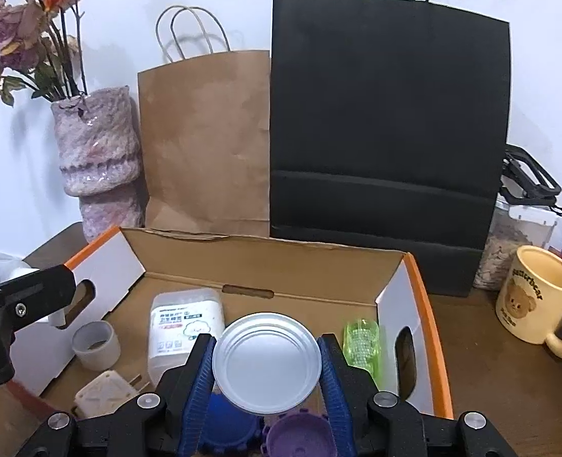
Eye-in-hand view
Question: What's the camera's distance to pixel [293, 389], in millimetres? Reply in plain English.
Answer: The picture puts pixel [293, 389] at a depth of 97 millimeters.

Question: Work out how far pixel [124, 188] is from the camera's viewpoint. (in millimetres) Reply in plain English.
Answer: In this image, the depth of pixel [124, 188] is roughly 420 millimeters.

Question: pixel [202, 71] vs pixel [340, 260], which is further away
Reply in plain English.
Answer: From the camera's viewpoint, the farther of pixel [202, 71] and pixel [340, 260] is pixel [202, 71].

Question: How far is pixel [333, 154] located from pixel [124, 188], in millimetres? Reply in plain English.
Answer: The distance from pixel [333, 154] to pixel [124, 188] is 307 millimeters.

Question: Compared with pixel [174, 122], is pixel [384, 311] farther from the camera?
Answer: no

Question: Compute the depth of pixel [333, 154] in camera coordinates. (in millimetres) Reply in plain English.
Answer: In camera coordinates, pixel [333, 154] has a depth of 305 millimeters.

